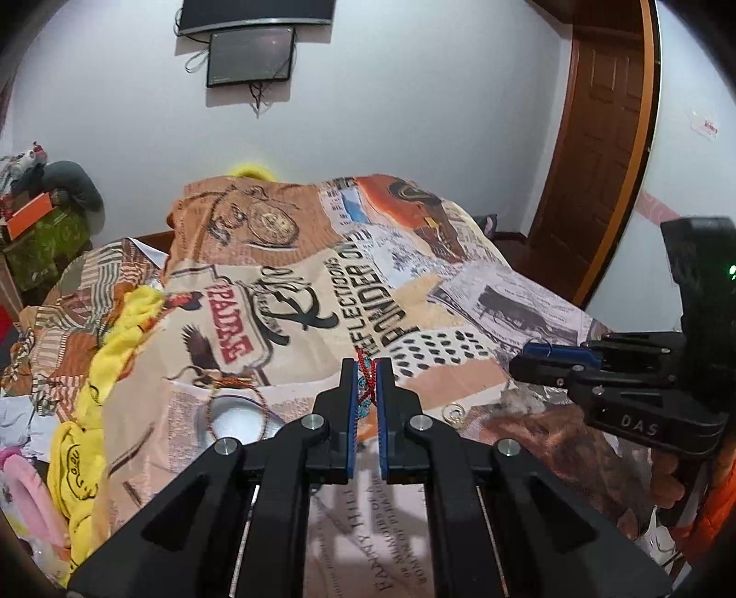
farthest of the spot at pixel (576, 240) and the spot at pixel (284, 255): The spot at pixel (576, 240).
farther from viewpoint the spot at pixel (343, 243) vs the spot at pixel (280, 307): The spot at pixel (343, 243).
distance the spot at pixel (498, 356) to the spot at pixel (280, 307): 0.257 m.
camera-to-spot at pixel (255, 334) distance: 0.303 m.
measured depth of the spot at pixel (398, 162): 1.466 m.
